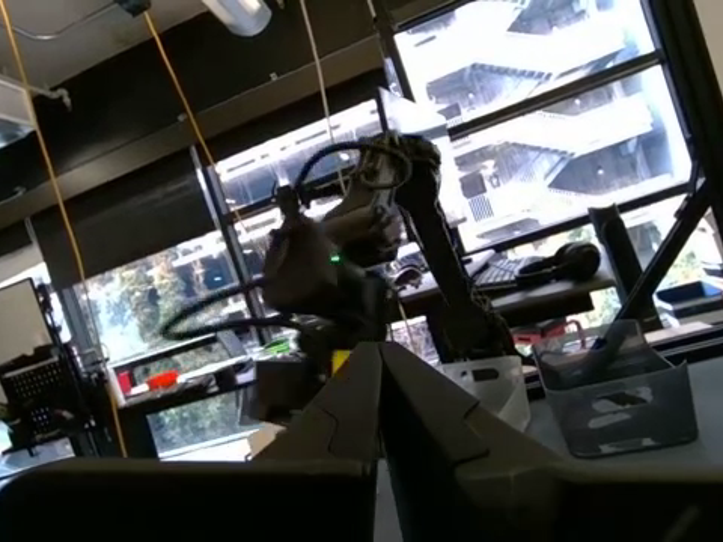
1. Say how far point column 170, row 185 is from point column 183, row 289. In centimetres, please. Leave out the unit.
74
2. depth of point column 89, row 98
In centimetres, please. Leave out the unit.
332
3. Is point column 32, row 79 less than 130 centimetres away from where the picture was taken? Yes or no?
no
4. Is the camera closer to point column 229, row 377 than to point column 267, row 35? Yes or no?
yes
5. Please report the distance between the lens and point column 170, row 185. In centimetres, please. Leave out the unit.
334
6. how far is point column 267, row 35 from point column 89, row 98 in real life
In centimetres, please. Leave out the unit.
136
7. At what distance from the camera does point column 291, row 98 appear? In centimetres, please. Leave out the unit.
315
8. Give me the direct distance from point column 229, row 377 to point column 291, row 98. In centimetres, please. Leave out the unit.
187
